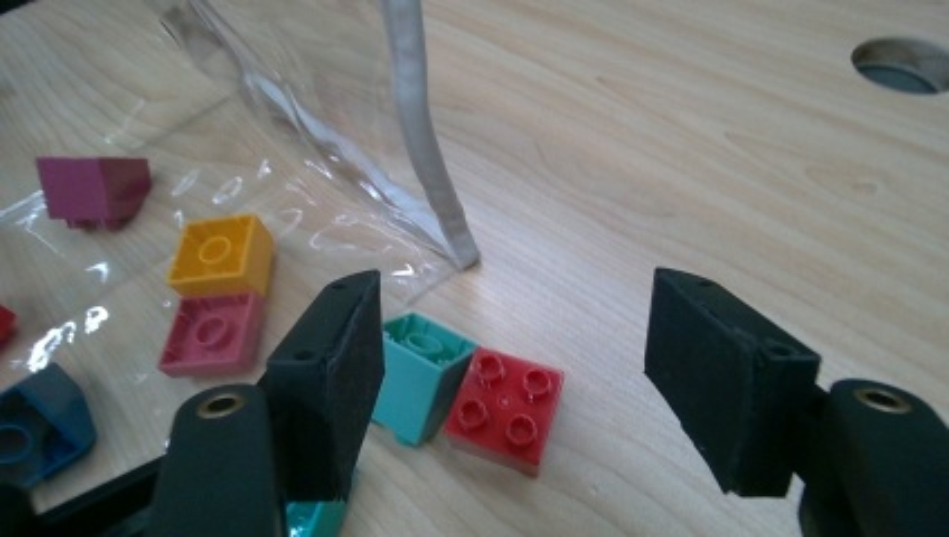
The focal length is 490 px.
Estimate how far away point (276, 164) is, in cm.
25.5
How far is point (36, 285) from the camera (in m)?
0.226
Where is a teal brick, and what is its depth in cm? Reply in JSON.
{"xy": [419, 372], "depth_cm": 15.4}
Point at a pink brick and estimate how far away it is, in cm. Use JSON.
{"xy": [211, 334], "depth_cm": 19.3}
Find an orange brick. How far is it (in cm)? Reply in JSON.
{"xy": [222, 256], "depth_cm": 19.5}
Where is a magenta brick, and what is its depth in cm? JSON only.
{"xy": [95, 186], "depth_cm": 22.5}
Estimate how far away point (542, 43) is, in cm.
29.2
